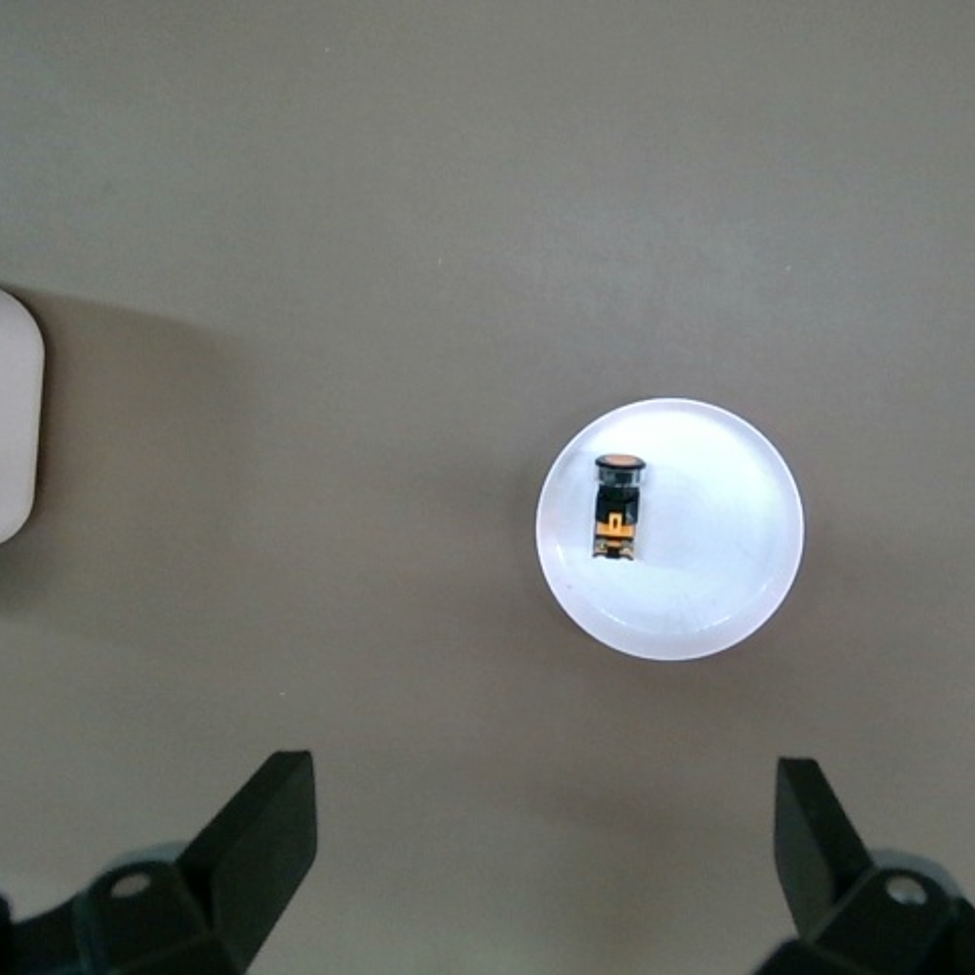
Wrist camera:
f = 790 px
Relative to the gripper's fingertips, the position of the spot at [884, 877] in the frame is lower.
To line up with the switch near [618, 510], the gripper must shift right.
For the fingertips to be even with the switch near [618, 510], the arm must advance 14.4 inches.
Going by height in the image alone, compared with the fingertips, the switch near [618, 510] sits higher.
